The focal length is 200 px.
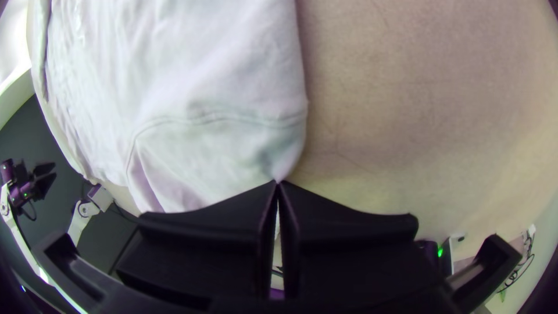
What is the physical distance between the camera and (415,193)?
0.303 ft

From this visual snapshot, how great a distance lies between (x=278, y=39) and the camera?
0.062 metres

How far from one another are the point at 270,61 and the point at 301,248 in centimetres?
5.9

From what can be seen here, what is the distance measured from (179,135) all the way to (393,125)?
0.111 meters

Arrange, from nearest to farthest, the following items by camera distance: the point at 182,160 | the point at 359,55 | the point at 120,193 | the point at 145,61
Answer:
1. the point at 359,55
2. the point at 145,61
3. the point at 182,160
4. the point at 120,193

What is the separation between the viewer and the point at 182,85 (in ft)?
0.278

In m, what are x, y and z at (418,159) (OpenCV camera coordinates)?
(0.067, 0.012, 0.079)

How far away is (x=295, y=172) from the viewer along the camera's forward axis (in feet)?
0.345

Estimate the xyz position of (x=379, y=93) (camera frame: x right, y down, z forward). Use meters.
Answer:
(0.038, -0.015, 0.068)

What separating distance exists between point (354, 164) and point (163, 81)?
106mm

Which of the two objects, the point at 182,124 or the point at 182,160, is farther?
the point at 182,160

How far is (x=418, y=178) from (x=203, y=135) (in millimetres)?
117

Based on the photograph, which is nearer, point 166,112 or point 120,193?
point 166,112

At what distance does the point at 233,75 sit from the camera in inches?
2.87

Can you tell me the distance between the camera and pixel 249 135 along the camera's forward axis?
9.0 cm

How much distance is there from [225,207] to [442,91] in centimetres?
9.1

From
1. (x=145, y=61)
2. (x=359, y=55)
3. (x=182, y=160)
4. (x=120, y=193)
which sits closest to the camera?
(x=359, y=55)

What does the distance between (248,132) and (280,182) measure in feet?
0.103

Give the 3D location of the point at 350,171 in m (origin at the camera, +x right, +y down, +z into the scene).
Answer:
(0.036, 0.019, 0.095)

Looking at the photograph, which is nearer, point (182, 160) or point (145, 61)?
point (145, 61)

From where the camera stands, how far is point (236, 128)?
0.089 meters

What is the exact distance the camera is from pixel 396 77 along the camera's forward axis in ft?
0.203

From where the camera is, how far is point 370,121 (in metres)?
0.076
